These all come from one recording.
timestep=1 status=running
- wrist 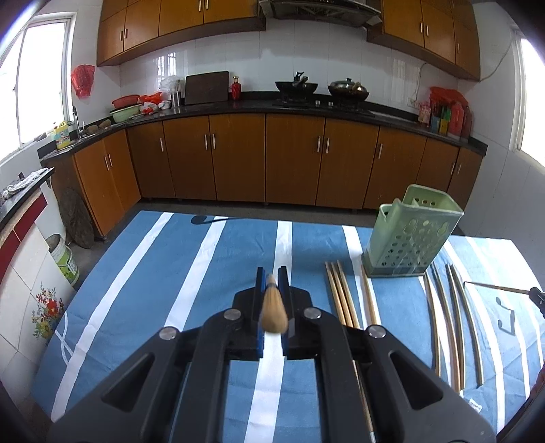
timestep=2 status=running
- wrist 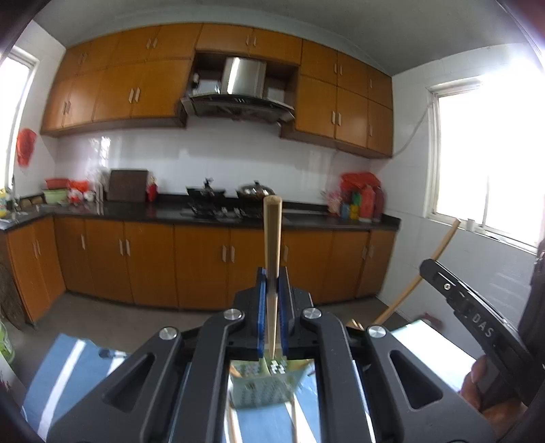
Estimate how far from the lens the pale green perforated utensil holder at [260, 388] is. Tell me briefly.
About 0.28 metres from the camera.
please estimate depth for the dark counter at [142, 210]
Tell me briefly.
1.37 metres or so.
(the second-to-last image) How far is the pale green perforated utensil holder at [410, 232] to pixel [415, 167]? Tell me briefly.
Just about 1.43 metres.
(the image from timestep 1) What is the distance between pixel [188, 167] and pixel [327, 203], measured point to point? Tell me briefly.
Around 1.09 metres, point to point.
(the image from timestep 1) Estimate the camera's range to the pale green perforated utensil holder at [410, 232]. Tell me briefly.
0.25 metres, roughly.
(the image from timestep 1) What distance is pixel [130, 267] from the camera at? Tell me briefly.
Approximately 0.30 metres.
